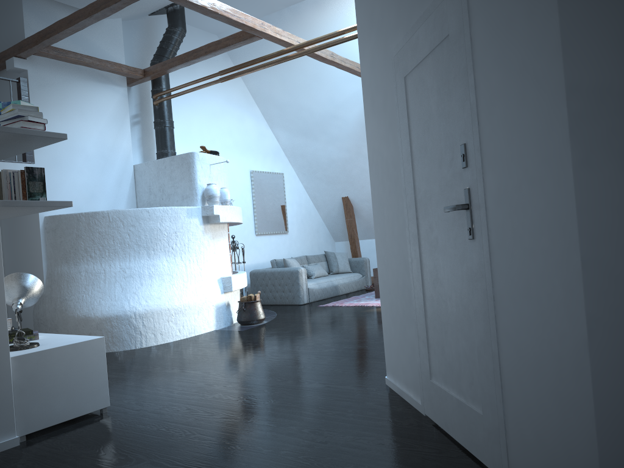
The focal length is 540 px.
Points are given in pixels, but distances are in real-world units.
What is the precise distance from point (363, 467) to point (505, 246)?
1.19 m

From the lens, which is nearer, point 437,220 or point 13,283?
point 437,220

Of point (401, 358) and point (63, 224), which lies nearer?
point (401, 358)

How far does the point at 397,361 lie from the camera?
3.49 m

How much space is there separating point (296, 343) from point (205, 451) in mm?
2735

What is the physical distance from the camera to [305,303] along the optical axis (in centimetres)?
886

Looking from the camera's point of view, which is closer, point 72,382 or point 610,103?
point 610,103

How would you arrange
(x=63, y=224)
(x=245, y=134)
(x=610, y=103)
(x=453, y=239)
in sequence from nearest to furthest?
(x=610, y=103) → (x=453, y=239) → (x=63, y=224) → (x=245, y=134)

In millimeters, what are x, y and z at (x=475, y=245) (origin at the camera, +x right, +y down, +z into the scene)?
(676, 47, 2240)

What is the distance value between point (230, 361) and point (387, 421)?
88.3 inches

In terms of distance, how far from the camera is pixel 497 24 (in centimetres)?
193

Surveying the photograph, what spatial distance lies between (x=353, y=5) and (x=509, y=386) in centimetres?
731

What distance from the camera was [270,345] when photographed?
18.2 ft

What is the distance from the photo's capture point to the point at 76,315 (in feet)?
19.8

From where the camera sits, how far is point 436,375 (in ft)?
9.28

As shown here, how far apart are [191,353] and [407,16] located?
394cm

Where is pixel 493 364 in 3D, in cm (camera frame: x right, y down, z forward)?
(73, 52, 217)

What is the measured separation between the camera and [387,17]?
10.3ft

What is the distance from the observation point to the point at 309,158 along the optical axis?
1068cm

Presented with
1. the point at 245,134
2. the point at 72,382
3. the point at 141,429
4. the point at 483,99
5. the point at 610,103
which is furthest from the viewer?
the point at 245,134

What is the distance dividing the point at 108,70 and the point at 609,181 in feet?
22.8

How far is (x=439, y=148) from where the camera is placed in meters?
2.54

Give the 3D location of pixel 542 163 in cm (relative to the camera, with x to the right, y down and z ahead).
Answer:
(74, -23, 173)
